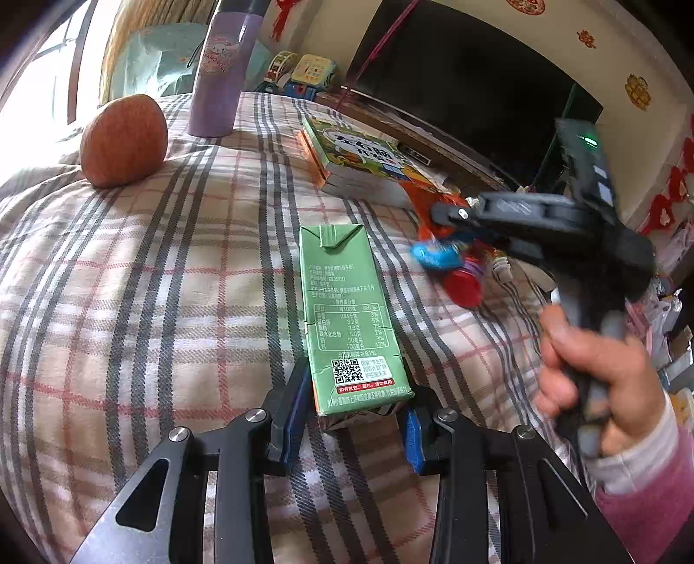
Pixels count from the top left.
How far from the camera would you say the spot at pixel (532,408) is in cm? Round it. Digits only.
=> 16
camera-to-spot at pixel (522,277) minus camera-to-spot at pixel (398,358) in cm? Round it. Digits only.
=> 20
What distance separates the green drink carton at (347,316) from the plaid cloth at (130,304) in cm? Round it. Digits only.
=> 11
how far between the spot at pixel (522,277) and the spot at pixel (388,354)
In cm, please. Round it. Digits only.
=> 28
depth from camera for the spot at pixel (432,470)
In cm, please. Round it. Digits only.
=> 6
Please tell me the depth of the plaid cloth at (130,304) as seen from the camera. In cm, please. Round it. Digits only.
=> 10
